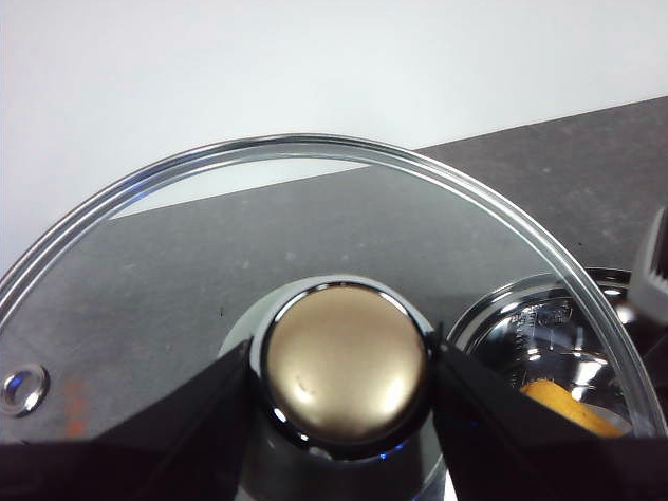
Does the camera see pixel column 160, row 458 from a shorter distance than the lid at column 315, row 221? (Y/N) Y
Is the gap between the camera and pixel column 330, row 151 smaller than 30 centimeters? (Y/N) Y
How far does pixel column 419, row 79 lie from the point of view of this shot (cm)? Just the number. 74.8
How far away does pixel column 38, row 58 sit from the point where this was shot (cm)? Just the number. 67.2
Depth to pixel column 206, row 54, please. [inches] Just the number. 27.1
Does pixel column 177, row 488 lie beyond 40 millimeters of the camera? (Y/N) Y
